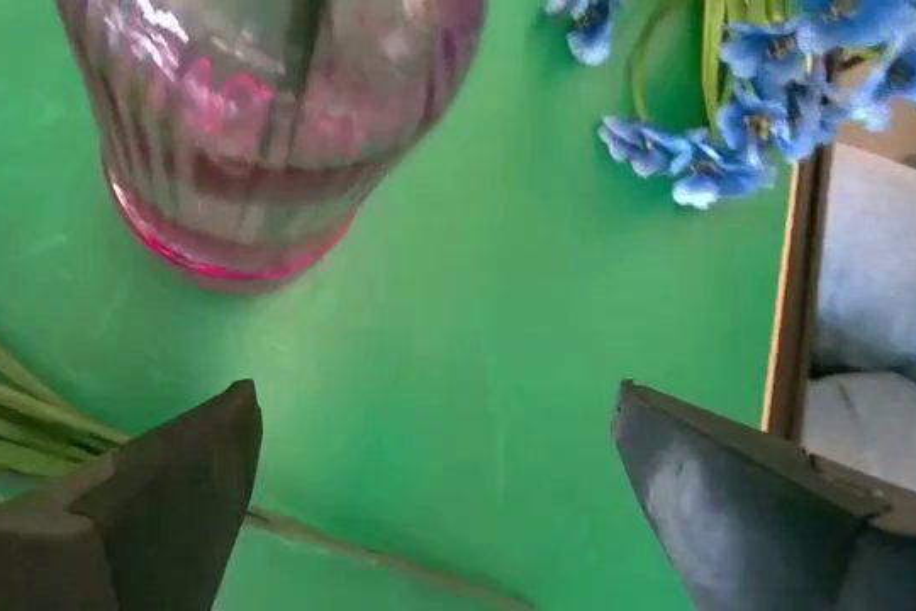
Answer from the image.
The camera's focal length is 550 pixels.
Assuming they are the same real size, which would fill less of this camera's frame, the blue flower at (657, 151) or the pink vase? the blue flower
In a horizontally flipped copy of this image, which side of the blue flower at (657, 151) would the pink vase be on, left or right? right
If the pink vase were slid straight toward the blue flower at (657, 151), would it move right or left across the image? right
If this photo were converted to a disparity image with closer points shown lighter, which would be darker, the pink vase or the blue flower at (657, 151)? the blue flower
